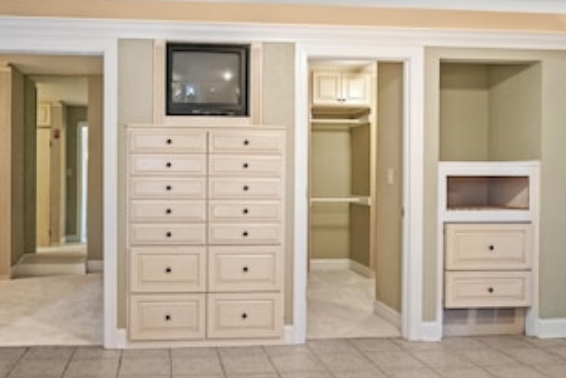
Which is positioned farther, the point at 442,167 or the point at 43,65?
the point at 43,65

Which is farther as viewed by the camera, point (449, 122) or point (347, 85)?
point (347, 85)

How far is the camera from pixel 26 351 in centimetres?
342

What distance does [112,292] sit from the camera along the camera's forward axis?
359 centimetres

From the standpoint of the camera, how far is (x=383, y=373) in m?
3.40

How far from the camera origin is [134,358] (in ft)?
11.2

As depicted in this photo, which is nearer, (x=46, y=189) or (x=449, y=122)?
(x=449, y=122)

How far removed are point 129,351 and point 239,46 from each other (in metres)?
2.29

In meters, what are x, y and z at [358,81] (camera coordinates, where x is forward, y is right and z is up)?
(6.16, 0.82, 1.23)

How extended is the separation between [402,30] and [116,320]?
2971 millimetres

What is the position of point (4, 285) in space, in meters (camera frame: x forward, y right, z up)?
(5.27, -3.00, -1.04)

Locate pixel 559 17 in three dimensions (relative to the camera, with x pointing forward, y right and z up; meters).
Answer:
(4.32, 2.06, 1.31)

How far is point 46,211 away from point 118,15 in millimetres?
4710

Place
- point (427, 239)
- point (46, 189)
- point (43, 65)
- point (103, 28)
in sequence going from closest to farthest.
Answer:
point (103, 28)
point (427, 239)
point (43, 65)
point (46, 189)

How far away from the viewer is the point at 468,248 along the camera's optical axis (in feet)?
13.9

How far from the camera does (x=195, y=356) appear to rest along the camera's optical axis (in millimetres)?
3501

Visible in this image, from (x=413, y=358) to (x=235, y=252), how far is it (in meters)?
1.39

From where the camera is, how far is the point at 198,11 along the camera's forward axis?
11.9 ft

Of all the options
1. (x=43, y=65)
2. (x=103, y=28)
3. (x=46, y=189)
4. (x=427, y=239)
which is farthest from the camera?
(x=46, y=189)

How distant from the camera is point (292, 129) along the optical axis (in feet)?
12.7

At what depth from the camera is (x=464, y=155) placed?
4.78m

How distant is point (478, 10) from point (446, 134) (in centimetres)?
105

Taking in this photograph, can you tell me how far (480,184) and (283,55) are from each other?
215cm
